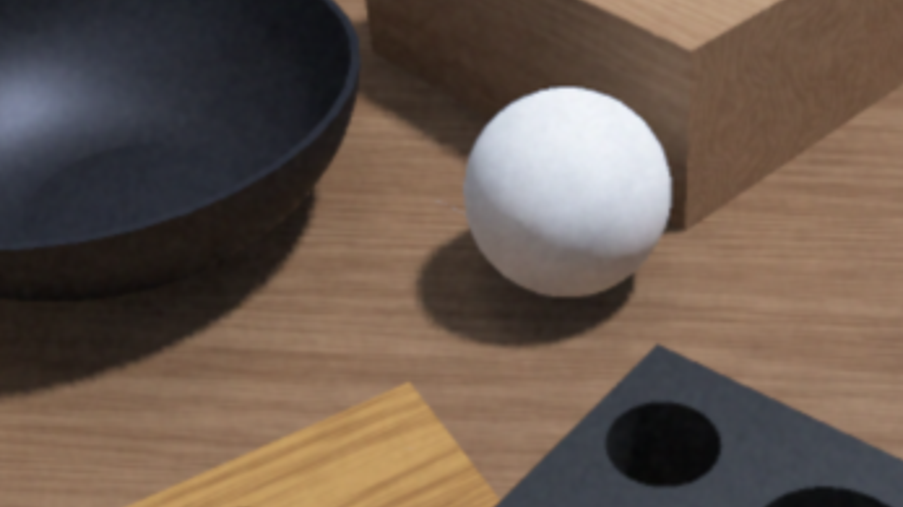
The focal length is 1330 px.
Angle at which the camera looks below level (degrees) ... 39°
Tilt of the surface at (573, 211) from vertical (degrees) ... 27°
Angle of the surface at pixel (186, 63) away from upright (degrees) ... 48°
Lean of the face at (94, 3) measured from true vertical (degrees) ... 23°
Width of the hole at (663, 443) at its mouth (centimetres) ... 3cm
